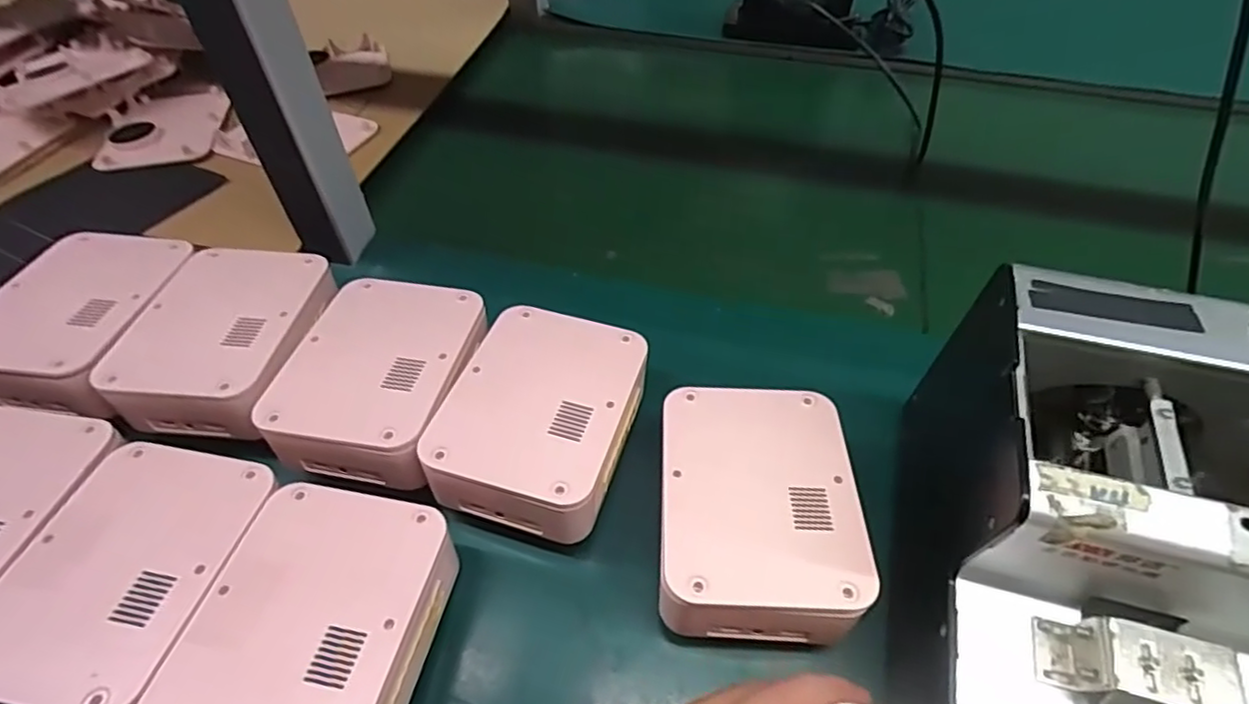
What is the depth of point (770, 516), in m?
0.314
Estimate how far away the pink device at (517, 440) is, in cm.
36.9
